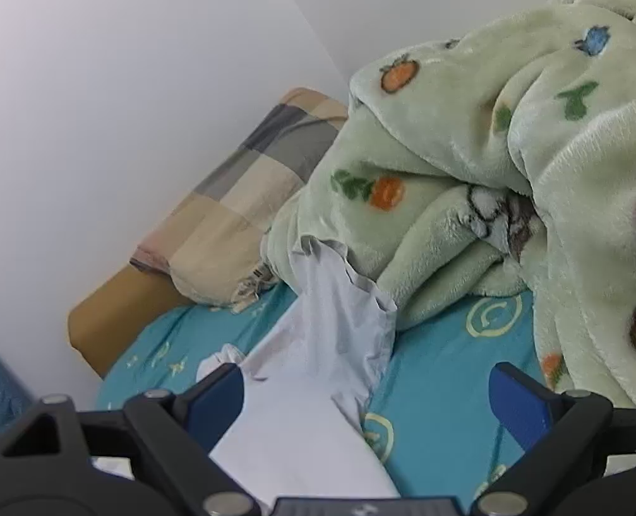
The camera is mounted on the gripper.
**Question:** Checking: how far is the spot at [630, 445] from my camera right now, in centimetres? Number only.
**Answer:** 7.4

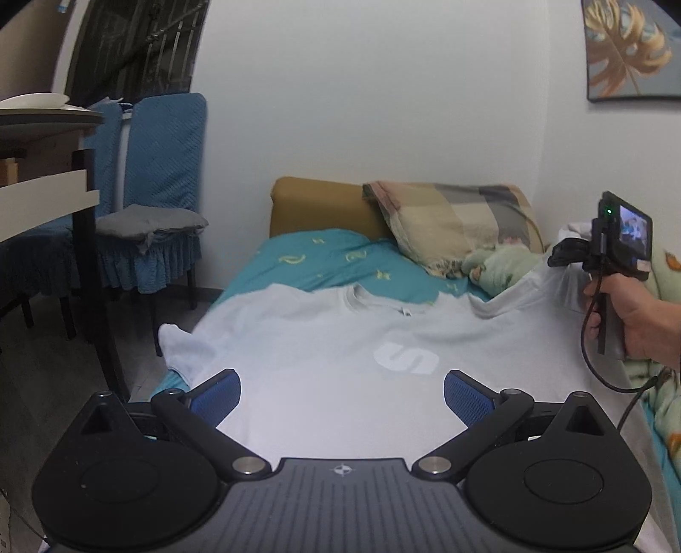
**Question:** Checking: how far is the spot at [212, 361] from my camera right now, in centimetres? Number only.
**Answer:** 35.9

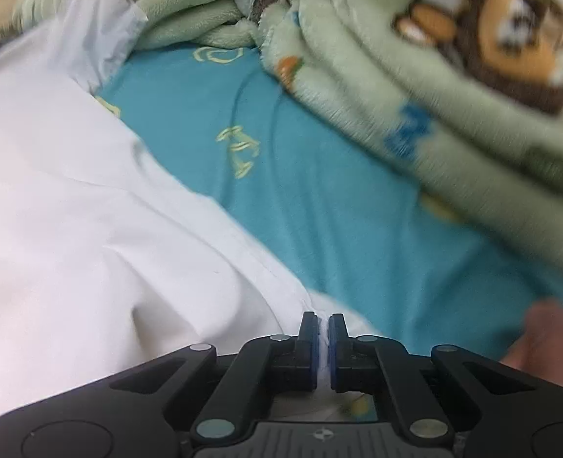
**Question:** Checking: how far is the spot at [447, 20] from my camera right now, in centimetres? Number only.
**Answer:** 23.7

